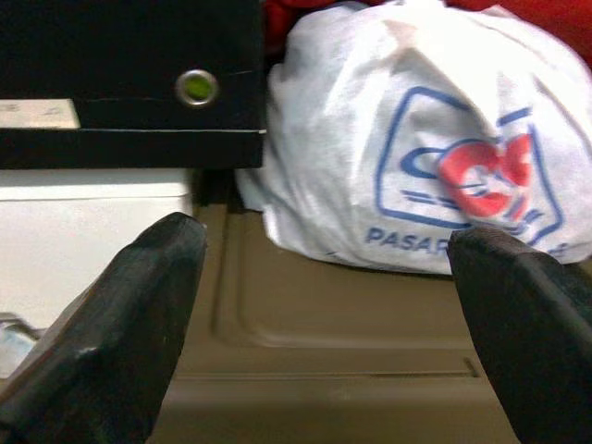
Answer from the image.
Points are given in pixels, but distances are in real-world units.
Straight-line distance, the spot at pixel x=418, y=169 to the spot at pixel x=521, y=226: 89 mm.
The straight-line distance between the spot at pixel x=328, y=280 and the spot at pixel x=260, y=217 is 103 mm.
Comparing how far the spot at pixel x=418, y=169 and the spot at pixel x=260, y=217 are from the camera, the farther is the spot at pixel x=260, y=217.
